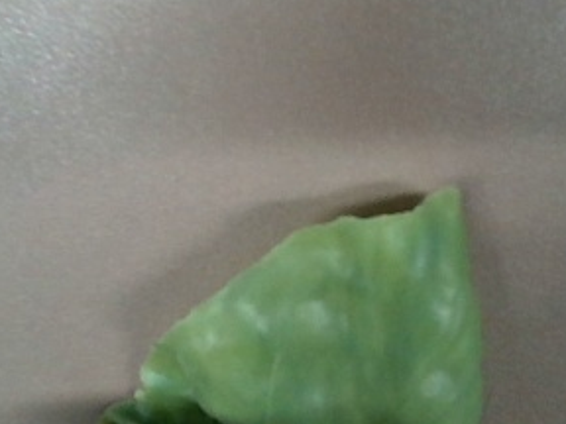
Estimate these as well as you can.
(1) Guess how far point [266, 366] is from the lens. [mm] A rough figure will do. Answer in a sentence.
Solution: The z-distance from the camera to point [266, 366] is 137 millimetres.
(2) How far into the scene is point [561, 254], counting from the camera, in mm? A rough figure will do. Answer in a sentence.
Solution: Point [561, 254] is at a depth of 154 millimetres.
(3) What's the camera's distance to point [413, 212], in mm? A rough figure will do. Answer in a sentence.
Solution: Point [413, 212] is at a depth of 139 millimetres.
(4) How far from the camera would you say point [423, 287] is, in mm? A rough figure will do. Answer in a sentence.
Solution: The distance from the camera to point [423, 287] is 136 millimetres.
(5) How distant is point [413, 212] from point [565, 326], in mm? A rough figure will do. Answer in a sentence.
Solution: The distance of point [565, 326] from point [413, 212] is about 47 millimetres.
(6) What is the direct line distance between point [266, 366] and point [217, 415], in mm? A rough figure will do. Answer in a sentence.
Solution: Point [266, 366] and point [217, 415] are 14 millimetres apart.
